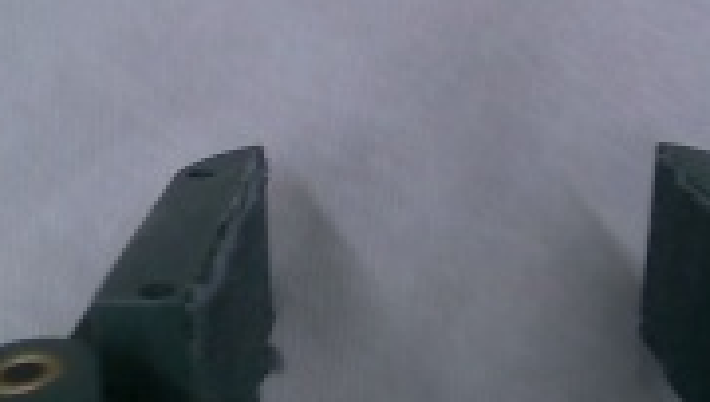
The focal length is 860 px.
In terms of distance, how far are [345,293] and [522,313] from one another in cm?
2.8

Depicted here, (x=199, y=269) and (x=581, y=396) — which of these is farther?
(x=581, y=396)

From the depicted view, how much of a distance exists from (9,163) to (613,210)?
0.101m

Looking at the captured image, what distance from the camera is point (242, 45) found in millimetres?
150

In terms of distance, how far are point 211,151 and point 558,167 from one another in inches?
2.28

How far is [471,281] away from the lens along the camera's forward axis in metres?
0.138

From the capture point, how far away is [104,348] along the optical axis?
71 millimetres

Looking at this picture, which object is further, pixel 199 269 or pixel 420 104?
pixel 420 104

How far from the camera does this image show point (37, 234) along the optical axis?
0.145 metres

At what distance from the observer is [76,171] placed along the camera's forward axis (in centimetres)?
14.7

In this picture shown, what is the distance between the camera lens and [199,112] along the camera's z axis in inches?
5.83

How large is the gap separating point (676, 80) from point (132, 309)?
4.16 inches

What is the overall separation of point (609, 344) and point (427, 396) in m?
0.029

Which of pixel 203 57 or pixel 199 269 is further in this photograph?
pixel 203 57

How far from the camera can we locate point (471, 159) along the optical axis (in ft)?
0.468

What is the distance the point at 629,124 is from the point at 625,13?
0.020 metres

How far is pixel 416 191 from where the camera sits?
142mm

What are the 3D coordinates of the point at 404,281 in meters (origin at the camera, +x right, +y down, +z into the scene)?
(0.008, 0.013, 0.139)

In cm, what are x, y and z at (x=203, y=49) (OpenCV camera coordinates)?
(-2.7, -2.7, 15.1)

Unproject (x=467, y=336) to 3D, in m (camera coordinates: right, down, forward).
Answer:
(0.018, 0.021, 0.136)

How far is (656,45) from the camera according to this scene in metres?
0.143
